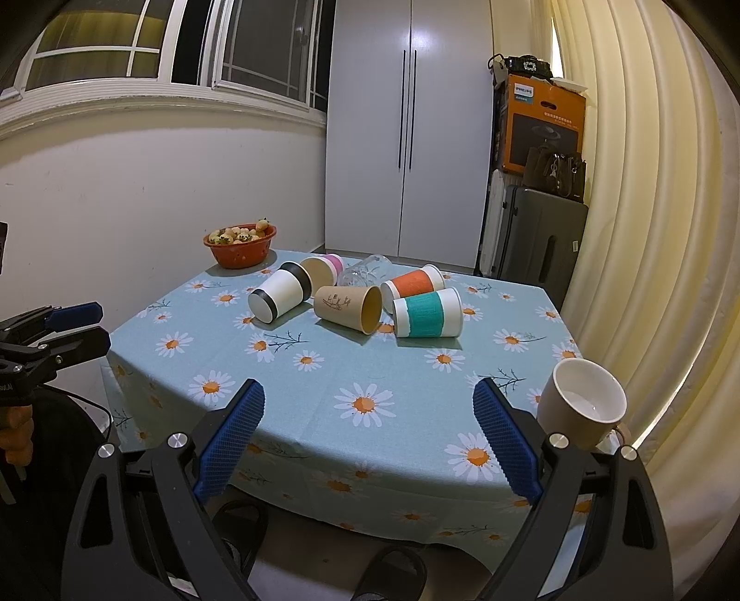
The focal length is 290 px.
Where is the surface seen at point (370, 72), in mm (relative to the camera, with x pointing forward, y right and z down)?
(1305, 21, -1445)

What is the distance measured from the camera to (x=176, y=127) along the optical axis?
60.6cm

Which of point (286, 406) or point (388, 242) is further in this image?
point (388, 242)

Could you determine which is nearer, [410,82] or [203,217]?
[203,217]

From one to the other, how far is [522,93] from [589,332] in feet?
3.832

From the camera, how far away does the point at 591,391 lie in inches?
9.29

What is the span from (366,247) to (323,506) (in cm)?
170.7

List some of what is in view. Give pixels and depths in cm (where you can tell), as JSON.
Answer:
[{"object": "teal cup", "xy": [428, 312], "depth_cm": 38.3}, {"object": "orange cup", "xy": [413, 283], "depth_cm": 45.1}, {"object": "beige mug", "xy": [581, 403]}, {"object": "clear glass", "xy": [363, 272]}, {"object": "pink-banded cup", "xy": [322, 269], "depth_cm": 48.8}, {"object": "brown cup", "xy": [348, 309], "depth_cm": 39.3}]

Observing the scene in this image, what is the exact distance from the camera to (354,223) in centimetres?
182.7

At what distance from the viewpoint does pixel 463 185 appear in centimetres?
152.7

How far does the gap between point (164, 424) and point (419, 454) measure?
0.396 meters

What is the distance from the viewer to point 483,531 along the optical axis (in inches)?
9.96

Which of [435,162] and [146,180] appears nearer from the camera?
[146,180]

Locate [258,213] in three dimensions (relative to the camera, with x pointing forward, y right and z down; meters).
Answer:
(1.195, -0.500, -0.433)

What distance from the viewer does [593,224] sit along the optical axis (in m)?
0.904

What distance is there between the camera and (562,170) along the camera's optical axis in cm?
93.1

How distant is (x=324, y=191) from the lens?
1.828m

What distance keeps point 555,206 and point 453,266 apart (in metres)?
0.863
